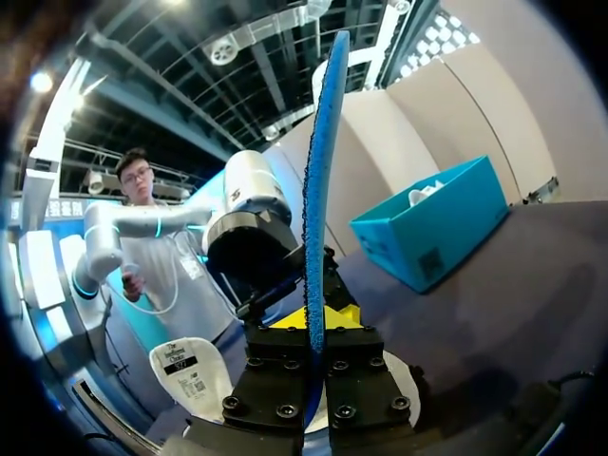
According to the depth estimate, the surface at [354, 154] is 5 ft from the camera.
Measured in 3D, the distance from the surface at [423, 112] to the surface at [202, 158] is 21 ft.
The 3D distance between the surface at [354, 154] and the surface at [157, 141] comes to 18 ft.
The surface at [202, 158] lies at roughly 18 ft from the camera.
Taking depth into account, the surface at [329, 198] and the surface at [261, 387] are 6 ft apart.
